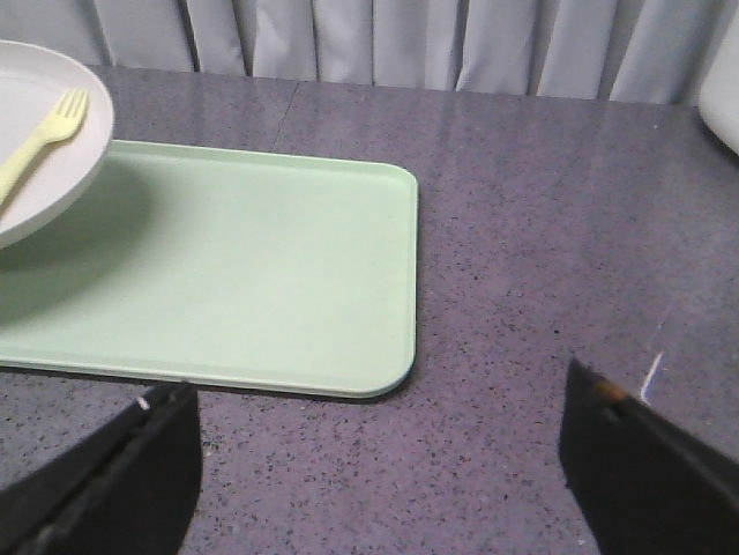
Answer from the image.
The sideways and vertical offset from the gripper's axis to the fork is 22.7cm left and 2.1cm up.
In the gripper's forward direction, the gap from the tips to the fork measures 32.9cm.
